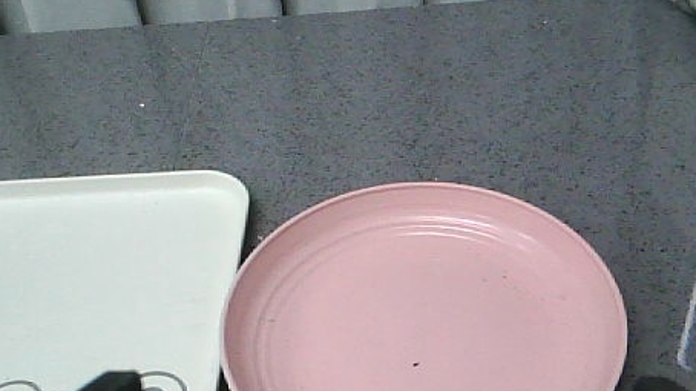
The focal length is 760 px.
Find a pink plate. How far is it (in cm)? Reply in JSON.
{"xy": [423, 333], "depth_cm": 38.9}
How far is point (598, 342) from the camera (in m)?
0.360
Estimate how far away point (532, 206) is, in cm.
42.6
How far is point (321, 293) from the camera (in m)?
0.409
